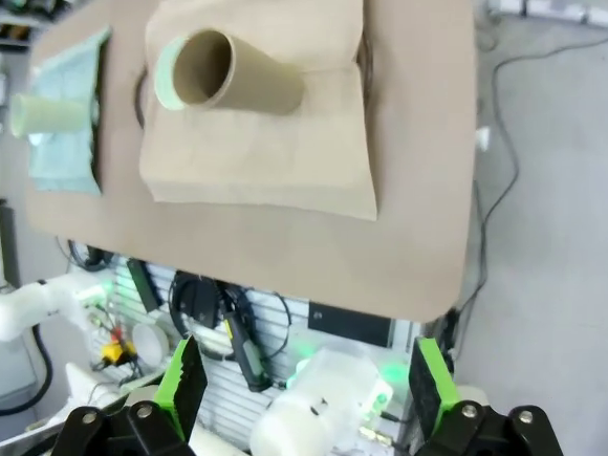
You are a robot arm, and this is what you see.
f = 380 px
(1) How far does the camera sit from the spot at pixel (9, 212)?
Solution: Somewhere near 306.3 centimeters.
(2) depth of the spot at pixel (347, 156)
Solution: Estimated at 43.4 centimeters.
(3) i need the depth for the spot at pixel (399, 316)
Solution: Roughly 45.5 centimeters.
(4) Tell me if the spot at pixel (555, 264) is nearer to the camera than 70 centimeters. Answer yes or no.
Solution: No.
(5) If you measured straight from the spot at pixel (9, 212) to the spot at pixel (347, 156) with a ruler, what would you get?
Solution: roughly 402.4 centimeters
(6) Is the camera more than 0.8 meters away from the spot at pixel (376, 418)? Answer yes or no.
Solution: No.
